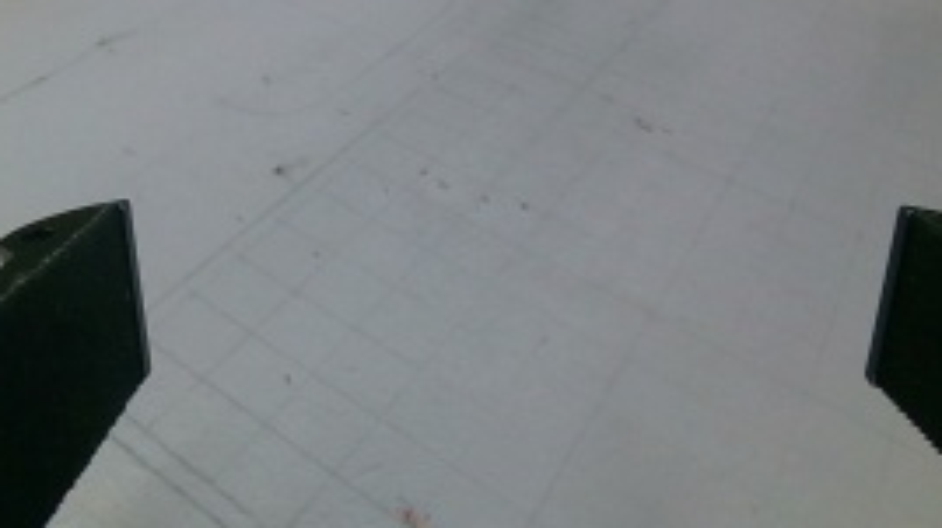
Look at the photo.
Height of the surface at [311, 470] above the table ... 0.0 cm
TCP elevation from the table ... 10.4 cm
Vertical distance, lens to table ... 18.6 cm
